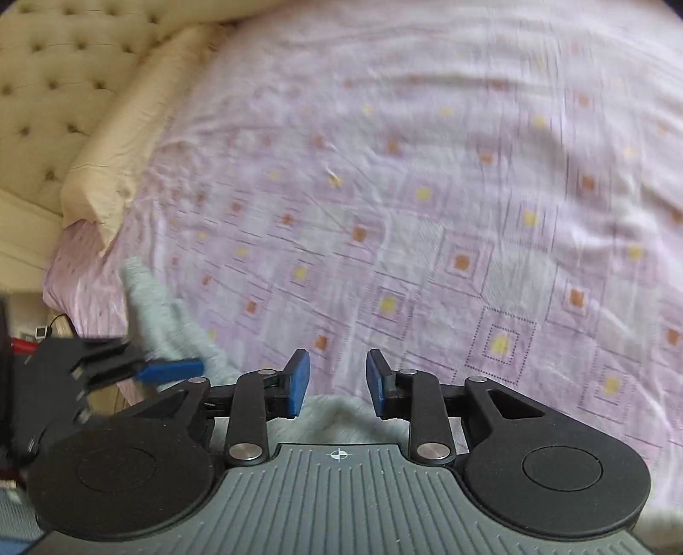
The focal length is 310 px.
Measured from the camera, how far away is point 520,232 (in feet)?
0.620

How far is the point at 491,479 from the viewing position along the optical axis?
0.046 metres

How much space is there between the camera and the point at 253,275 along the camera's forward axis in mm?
296

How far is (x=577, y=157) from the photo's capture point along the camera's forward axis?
0.175 m

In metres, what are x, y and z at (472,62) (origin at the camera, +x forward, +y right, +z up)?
(0.237, 0.132, 0.221)

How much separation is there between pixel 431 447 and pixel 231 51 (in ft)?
2.503

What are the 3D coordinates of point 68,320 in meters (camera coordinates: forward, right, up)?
(0.600, -0.699, -0.088)

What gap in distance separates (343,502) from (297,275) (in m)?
0.233

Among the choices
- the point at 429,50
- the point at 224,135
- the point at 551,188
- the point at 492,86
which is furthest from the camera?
the point at 224,135

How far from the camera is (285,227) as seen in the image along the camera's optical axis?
0.291 m

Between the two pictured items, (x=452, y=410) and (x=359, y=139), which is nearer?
(x=452, y=410)

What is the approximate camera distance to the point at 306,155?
0.995ft

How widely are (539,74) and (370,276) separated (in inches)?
9.76

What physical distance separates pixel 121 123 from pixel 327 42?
0.520 m

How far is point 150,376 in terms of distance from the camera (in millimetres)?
207

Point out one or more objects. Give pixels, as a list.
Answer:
- tufted beige headboard (51,73)

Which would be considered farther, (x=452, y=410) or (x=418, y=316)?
(x=418, y=316)

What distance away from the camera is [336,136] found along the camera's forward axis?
0.291 meters
